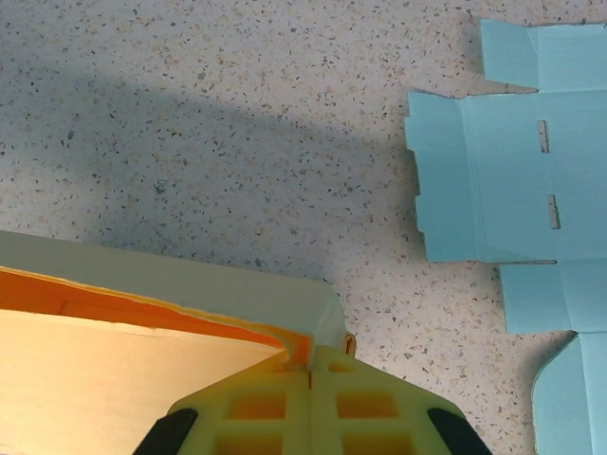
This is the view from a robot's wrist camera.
1. Report the depth value at the surface at (229, 204).
Around 0.214 m
2. How far is the surface at (504, 399) from where the picture was taken?
Around 0.201 m
3. Estimate depth: the surface at (492, 368).
Around 0.203 m
4. Can you measure the surface at (504, 399) to the surface at (519, 235)?
Around 0.091 m
